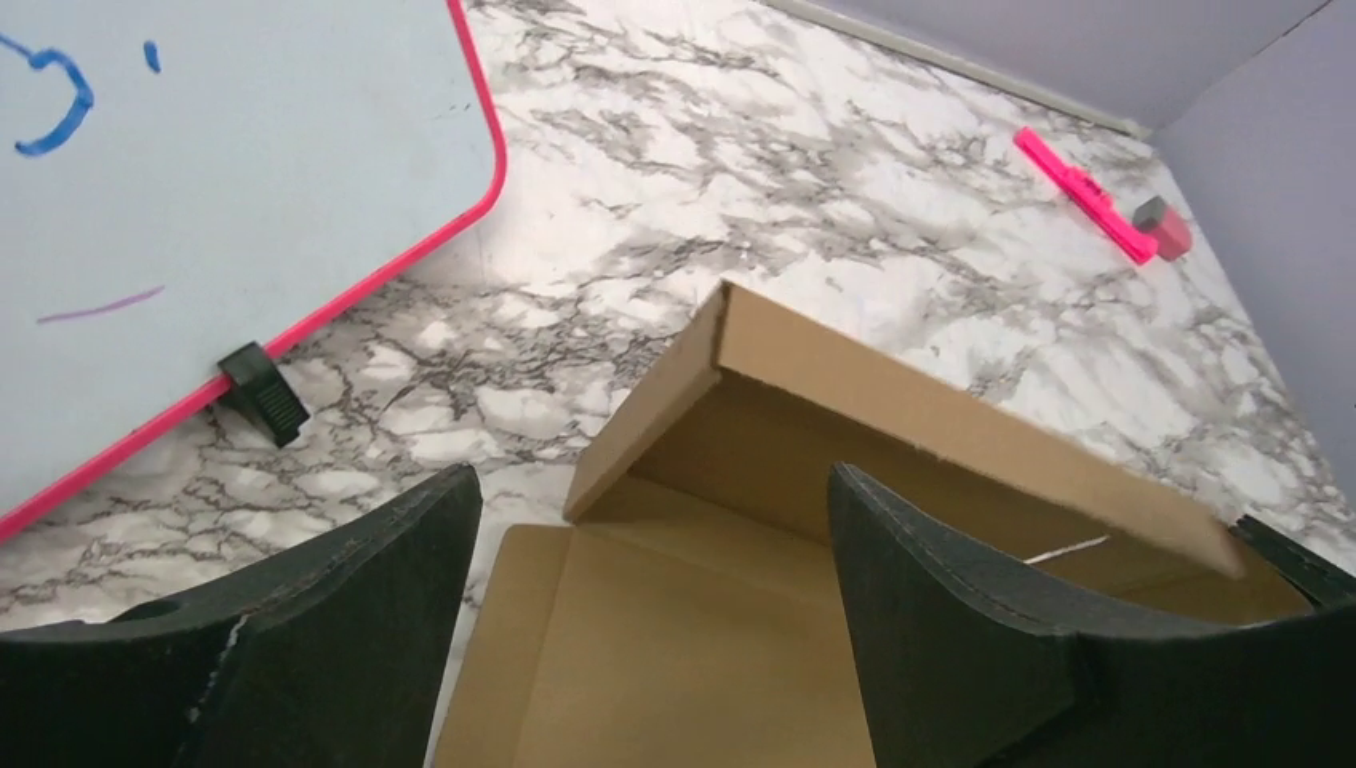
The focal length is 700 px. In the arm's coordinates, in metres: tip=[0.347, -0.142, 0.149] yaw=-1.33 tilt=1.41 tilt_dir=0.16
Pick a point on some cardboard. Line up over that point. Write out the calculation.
Cardboard: pixel (661, 652)
Where the gripper would land: (501, 607)
Gap right in the image ≈ 0.065 m
Gap up in the image ≈ -0.011 m
Image right, in the arm's axes = (cos(yaw), sin(yaw)) = (cos(-1.33), sin(-1.33)) = (0.238, -0.971)
Image up, in the arm's axes = (-sin(yaw), cos(yaw)) = (0.971, 0.238)
Move = gap right · image right + gap up · image up = 0.065 · (0.238, -0.971) + (-0.011) · (0.971, 0.238) = (0.005, -0.066) m
New position = tip + move = (0.347, -0.142) + (0.005, -0.066) = (0.352, -0.208) m
Length of the move = √(0.005² + (-0.066)²) = 0.066 m
Already lined up (within 0.02 m)? 0.066 ≥ 0.02, so no
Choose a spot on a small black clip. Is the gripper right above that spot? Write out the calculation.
Small black clip: pixel (261, 396)
Where the gripper would land: (501, 607)
Gap right in the image ≈ -0.090 m
Gap up in the image ≈ 0.051 m
Image right, in the arm's axes = (cos(yaw), sin(yaw)) = (cos(-1.33), sin(-1.33)) = (0.238, -0.971)
Image up, in the arm's axes = (-sin(yaw), cos(yaw)) = (0.971, 0.238)
Move = gap right · image right + gap up · image up = -0.090 · (0.238, -0.971) + 0.051 · (0.971, 0.238) = (0.028, 0.100) m
New position = tip + move = (0.347, -0.142) + (0.028, 0.100) = (0.375, -0.042) m
Length of the move = √(0.028² + 0.100²) = 0.104 m
Lined up (within 0.02 m)? 0.104 ≥ 0.02, so no
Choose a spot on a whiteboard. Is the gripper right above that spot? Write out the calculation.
Whiteboard: pixel (251, 143)
Where the gripper would land: (501, 607)
Gap right in the image ≈ -0.109 m
Gap up in the image ≈ 0.113 m
Image right, in the arm's axes = (cos(yaw), sin(yaw)) = (cos(-1.33), sin(-1.33)) = (0.238, -0.971)
Image up, in the arm's axes = (-sin(yaw), cos(yaw)) = (0.971, 0.238)
Move = gap right · image right + gap up · image up = -0.109 · (0.238, -0.971) + 0.113 · (0.971, 0.238) = (0.084, 0.133) m
New position = tip + move = (0.347, -0.142) + (0.084, 0.133) = (0.431, -0.009) m
Length of the move = √(0.084² + 0.133²) = 0.157 m
Lined up (within 0.02 m)? 0.157 ≥ 0.02, so no
